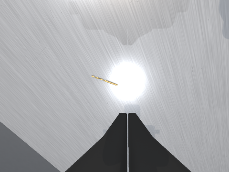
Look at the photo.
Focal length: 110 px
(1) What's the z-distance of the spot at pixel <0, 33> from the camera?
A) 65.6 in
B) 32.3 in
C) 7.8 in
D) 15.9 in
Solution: C) 7.8 in
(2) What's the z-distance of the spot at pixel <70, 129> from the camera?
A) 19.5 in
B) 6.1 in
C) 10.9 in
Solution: C) 10.9 in
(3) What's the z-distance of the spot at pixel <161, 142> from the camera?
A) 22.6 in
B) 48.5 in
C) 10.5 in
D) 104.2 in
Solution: C) 10.5 in
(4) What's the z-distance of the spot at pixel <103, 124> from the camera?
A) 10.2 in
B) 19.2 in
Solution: A) 10.2 in
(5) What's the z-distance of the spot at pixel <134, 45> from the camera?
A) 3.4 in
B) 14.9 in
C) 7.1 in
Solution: C) 7.1 in
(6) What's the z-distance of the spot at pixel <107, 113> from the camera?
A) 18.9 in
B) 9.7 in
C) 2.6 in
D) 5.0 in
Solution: B) 9.7 in
